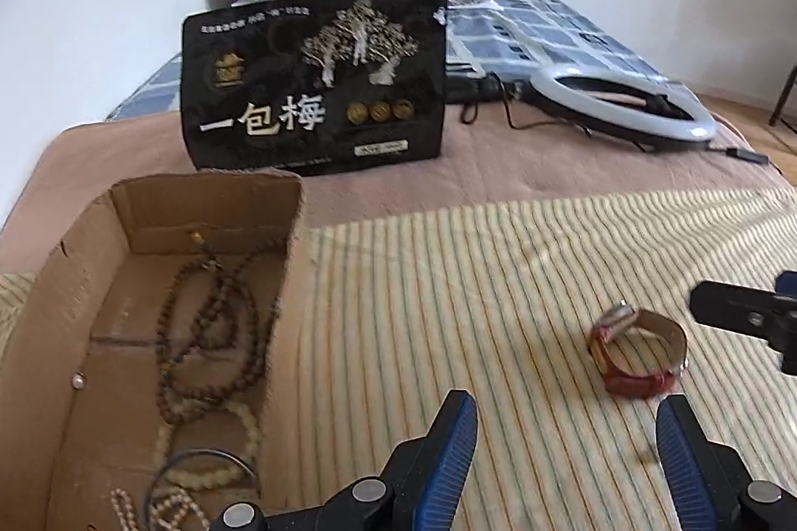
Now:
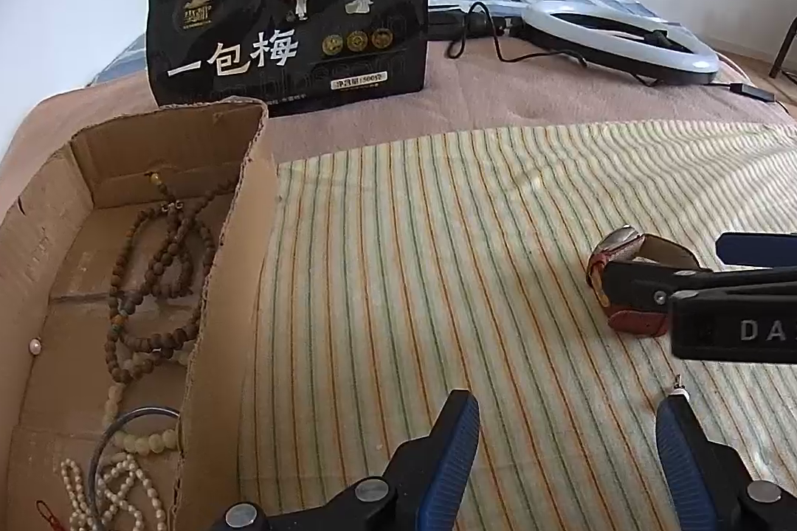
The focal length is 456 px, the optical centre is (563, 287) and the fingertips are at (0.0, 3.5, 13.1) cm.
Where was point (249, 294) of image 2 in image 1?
[291, 352]
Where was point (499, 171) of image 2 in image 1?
[511, 244]
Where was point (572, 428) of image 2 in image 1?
[572, 476]
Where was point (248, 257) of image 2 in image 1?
[291, 320]
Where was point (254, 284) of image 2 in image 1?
[295, 343]
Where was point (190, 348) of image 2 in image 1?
[248, 402]
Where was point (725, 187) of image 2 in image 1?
[715, 258]
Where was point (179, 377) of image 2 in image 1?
[231, 425]
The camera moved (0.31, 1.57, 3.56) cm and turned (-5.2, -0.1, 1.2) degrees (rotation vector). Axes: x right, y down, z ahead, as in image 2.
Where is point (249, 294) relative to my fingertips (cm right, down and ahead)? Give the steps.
Same point in image 1: (291, 352)
Lens distortion: too large to triangulate
Depth by eye ≈ 17.1 cm
Right of the camera ≈ -14.3 cm
Down from the camera ≈ 0.3 cm
From the fingertips = (right, down, depth) − fingertips = (-14.3, 0.3, 17.1) − (0.0, 3.5, 13.1) = (-14.3, -3.2, 4.0) cm
Would closing now pinch that exact spot? no
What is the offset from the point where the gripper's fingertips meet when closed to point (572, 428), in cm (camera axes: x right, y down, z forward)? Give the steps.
Same point in image 1: (572, 476)
Lens distortion: small
Corrected for the turn = (572, 476) rotated by (5.2, 0.1, -1.2) degrees = (576, 429)
Parallax in x = 576 − 572 = 4 px, too small to triangulate
Depth by eye ≈ 18.2 cm
Right of the camera ≈ 0.4 cm
Down from the camera ≈ 5.8 cm
From the fingertips = (right, down, depth) − fingertips = (0.4, 5.8, 18.2) − (0.0, 3.5, 13.1) = (0.4, 2.3, 5.1) cm
Would closing now pinch that exact spot? no
